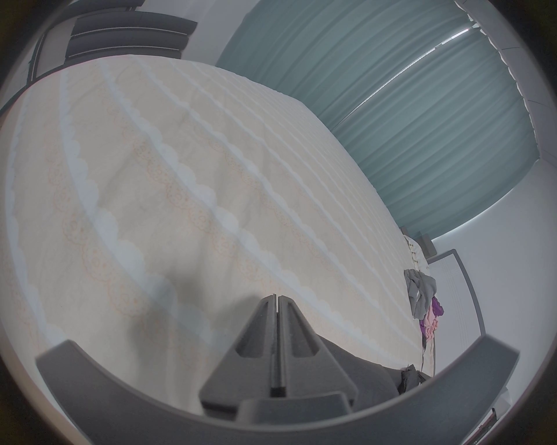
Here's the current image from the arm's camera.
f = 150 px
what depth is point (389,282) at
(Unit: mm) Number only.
348

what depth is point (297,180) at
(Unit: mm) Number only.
247

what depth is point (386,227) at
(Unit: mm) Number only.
640

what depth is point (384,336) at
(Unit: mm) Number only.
215

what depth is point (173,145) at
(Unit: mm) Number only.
123

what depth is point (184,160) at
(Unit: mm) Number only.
125

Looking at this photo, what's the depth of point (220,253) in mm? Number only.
113

